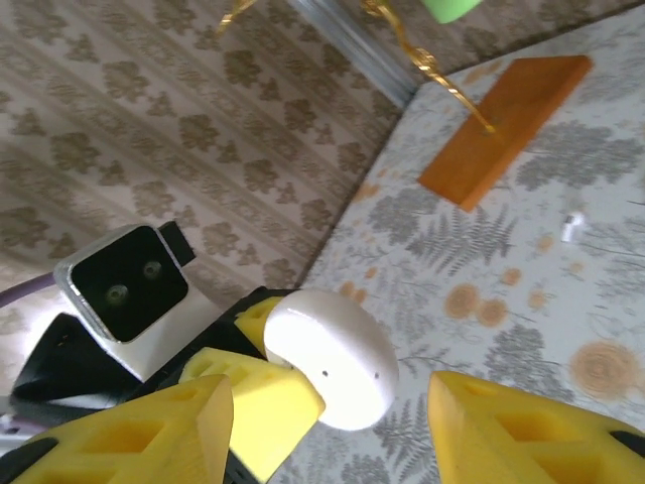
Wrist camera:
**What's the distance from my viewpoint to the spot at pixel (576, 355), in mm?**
294 millimetres.

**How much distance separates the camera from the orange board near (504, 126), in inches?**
18.9 inches.

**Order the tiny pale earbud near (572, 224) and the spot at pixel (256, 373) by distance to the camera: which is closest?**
The spot at pixel (256, 373).

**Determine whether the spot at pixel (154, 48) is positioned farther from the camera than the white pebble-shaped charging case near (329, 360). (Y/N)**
Y.

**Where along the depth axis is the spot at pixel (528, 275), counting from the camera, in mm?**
363 millimetres.

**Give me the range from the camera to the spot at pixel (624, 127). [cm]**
36.5 centimetres.

